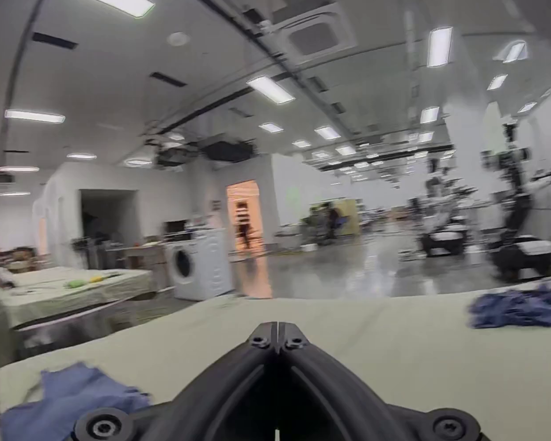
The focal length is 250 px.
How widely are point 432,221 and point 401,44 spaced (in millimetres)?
5024

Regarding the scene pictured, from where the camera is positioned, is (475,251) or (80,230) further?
(80,230)

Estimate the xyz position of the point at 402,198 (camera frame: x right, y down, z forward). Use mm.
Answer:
(4182, -743, 7614)

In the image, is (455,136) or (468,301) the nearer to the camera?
(468,301)

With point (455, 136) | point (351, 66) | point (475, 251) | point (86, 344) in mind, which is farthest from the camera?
point (351, 66)

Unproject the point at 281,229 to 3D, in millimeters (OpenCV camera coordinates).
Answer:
(186, 272, 7559)

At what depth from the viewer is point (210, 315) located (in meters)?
1.01

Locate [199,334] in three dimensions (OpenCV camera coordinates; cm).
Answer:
(-26.7, 39.7, 79.3)

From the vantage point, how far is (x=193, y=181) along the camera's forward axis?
324.61 inches

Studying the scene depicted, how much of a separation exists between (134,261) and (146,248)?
1.455 feet

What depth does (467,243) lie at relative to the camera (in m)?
3.21

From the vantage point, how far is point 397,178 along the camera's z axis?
7694 mm

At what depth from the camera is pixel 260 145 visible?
862.5 cm

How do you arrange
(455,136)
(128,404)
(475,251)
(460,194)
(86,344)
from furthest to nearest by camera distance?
1. (455,136)
2. (460,194)
3. (475,251)
4. (86,344)
5. (128,404)

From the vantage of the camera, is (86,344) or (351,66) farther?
(351,66)

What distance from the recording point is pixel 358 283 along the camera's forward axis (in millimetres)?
2998

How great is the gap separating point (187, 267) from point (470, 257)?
370.5 cm

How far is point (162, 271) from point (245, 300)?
2614 mm

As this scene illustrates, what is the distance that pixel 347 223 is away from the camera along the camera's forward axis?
7.63m

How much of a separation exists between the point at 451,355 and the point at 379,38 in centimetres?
715.4

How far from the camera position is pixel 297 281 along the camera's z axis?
3544 millimetres

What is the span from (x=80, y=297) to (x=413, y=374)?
1.68m

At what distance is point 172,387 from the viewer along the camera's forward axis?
18.13 inches
